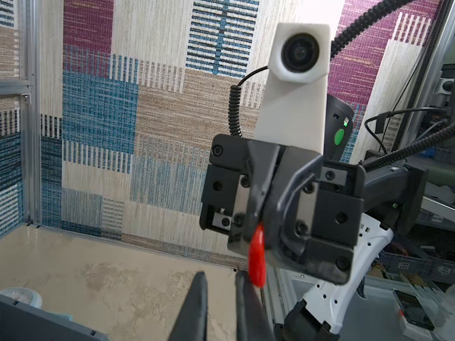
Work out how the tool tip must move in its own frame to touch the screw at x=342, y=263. 2.7 in to the right, 1.2 in down, 1.3 in forward
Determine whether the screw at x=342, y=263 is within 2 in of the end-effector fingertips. no
